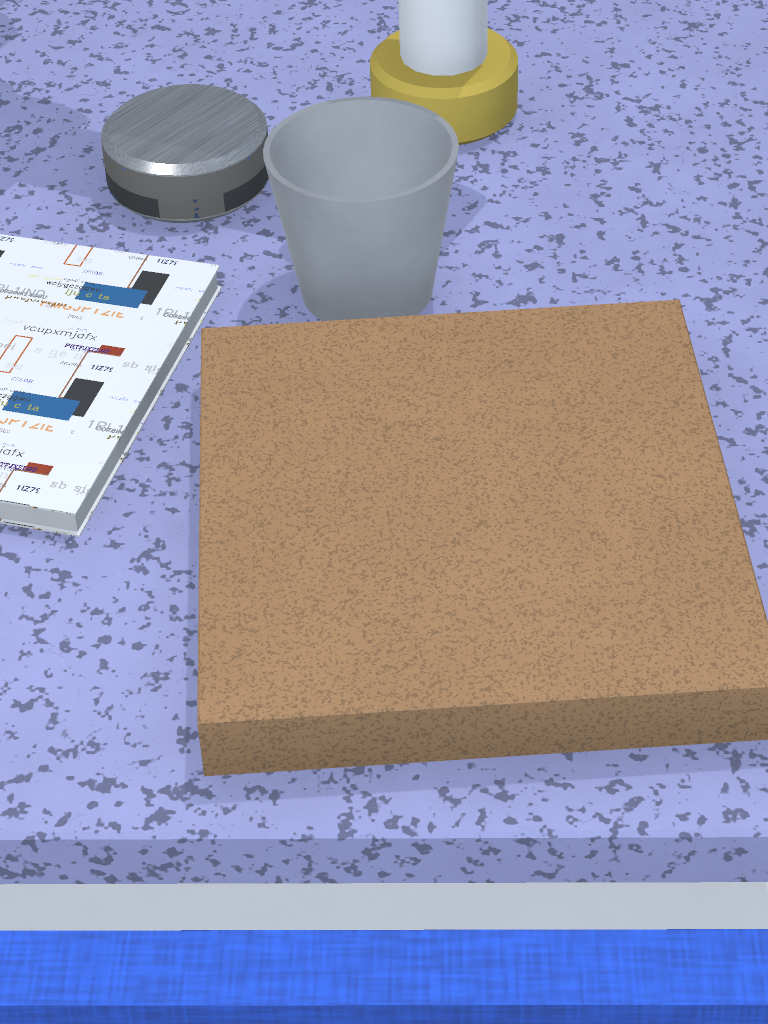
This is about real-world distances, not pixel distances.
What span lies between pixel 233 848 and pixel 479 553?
0.507ft

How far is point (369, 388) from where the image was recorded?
930 mm

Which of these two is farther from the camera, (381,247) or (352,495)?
(381,247)

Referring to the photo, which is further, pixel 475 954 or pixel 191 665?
pixel 191 665

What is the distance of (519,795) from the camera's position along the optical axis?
79.5cm

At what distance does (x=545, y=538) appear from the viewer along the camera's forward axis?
854 millimetres

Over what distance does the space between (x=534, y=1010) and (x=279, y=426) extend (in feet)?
1.576

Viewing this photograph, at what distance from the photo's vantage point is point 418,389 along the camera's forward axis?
0.928 metres

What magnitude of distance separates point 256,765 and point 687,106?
1.691ft

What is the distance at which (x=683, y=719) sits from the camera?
0.800 metres

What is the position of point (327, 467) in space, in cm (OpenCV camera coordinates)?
(-2.4, -1.9, 89.1)

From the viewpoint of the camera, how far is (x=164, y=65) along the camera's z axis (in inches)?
47.37

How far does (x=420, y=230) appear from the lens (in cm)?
97.5

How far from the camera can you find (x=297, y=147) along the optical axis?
3.316 ft

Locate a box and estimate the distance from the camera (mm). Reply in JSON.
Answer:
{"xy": [467, 542], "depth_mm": 854}

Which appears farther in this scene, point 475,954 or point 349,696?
point 349,696

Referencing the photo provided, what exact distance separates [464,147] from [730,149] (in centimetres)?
13.9

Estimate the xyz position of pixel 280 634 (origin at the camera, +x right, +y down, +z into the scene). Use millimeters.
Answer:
(-40, 47, 819)
